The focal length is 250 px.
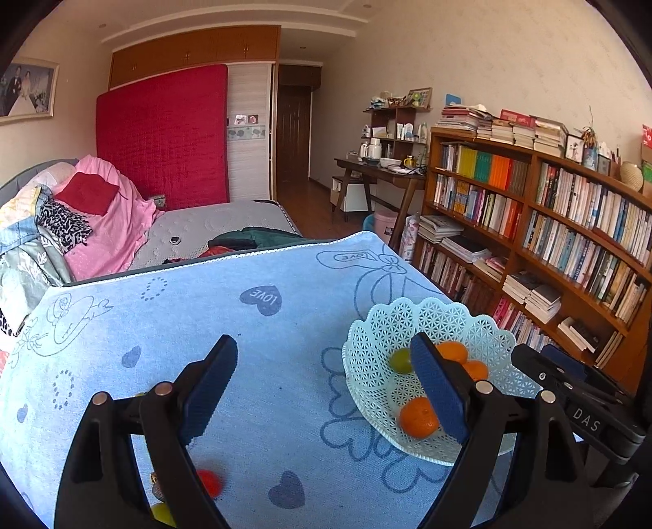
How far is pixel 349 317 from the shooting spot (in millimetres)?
338

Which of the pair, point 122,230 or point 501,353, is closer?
point 501,353

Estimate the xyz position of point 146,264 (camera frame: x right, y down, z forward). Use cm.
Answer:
(-93.2, -2.4, 108.9)

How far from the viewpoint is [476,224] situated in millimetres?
1294

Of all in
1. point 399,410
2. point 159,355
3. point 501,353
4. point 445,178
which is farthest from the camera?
point 445,178

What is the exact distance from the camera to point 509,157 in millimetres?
1019

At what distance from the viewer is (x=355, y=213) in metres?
2.93

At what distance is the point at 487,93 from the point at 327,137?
3.27 m

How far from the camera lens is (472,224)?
1.29 metres

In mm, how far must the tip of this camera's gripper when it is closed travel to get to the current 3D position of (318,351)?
170

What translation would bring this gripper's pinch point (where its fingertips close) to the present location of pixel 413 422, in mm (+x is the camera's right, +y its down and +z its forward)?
(77, 96, 44)

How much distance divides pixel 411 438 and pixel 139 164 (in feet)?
10.72

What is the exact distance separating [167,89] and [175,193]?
1.31 m

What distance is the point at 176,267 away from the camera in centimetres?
44.3

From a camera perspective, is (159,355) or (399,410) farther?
(159,355)

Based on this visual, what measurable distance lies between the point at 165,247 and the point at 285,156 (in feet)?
14.18

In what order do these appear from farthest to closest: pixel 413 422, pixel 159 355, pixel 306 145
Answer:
pixel 306 145, pixel 159 355, pixel 413 422

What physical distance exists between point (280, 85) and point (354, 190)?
132.60 inches

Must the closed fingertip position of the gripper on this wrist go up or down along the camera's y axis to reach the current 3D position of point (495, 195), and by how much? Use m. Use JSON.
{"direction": "up", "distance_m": 0.459}

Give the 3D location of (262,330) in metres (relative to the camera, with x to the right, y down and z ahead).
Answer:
(-0.079, 0.080, 0.315)

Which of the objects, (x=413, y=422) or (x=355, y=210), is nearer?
(x=413, y=422)

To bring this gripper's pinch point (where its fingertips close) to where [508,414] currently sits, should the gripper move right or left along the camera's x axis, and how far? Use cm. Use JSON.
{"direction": "right", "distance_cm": 6.1}

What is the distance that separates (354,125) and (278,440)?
357.2 centimetres

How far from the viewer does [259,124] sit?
2.80 metres

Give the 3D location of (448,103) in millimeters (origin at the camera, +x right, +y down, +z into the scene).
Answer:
(843, -1122, 1269)

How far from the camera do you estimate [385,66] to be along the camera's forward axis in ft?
6.76

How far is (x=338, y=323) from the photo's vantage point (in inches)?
12.91
